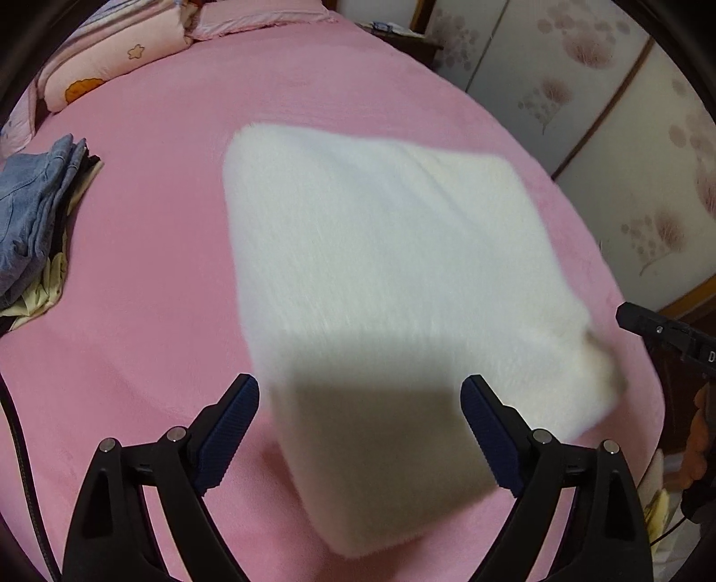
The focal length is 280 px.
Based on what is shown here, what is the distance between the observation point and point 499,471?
0.234 ft

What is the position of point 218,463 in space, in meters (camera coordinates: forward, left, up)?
(0.070, 0.045, -0.052)

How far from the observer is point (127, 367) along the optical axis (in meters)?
0.158

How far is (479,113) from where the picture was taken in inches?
17.89

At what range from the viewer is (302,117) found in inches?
12.97

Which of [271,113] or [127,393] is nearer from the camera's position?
[127,393]

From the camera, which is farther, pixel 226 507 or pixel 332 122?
pixel 332 122

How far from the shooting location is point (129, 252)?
20.0cm

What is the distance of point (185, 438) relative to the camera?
0.066 metres

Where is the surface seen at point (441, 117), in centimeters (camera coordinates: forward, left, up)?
(39.7, -15.3, 33.7)

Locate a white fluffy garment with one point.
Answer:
[385, 278]

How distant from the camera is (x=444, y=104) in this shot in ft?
1.424

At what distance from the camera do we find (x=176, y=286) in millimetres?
196

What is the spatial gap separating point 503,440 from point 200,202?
0.305 m

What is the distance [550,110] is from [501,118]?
0.308 m

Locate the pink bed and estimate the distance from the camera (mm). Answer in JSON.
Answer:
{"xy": [157, 224], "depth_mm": 217}

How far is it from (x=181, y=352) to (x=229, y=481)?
0.101 metres

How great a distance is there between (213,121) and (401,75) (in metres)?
0.449

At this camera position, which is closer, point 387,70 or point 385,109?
point 385,109
